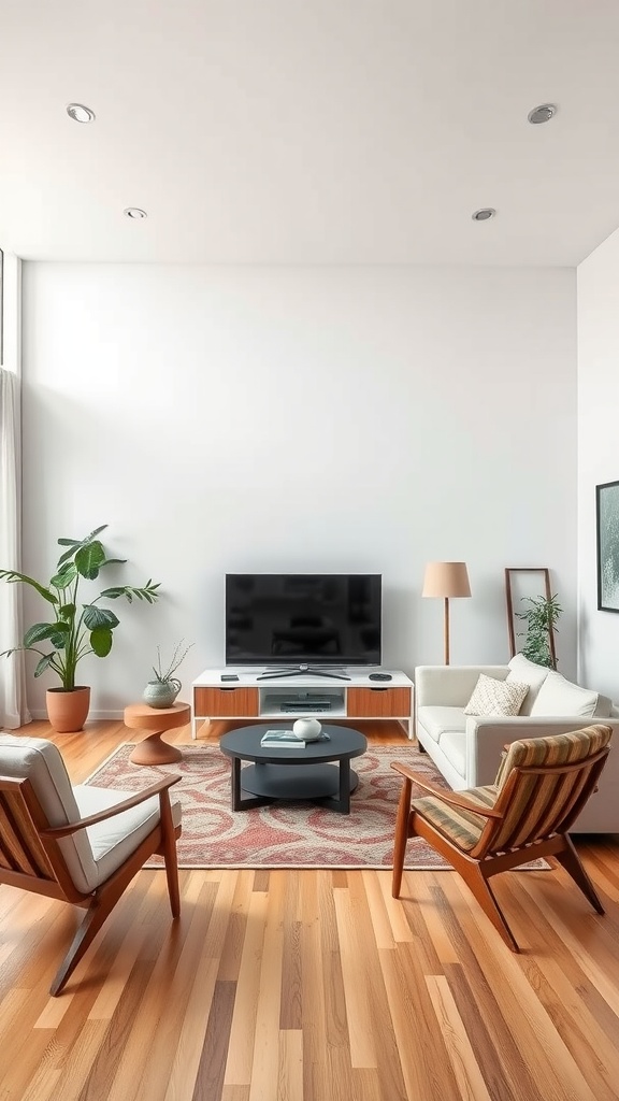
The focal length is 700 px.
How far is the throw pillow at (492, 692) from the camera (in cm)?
412.9
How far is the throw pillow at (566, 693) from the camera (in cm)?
361.9
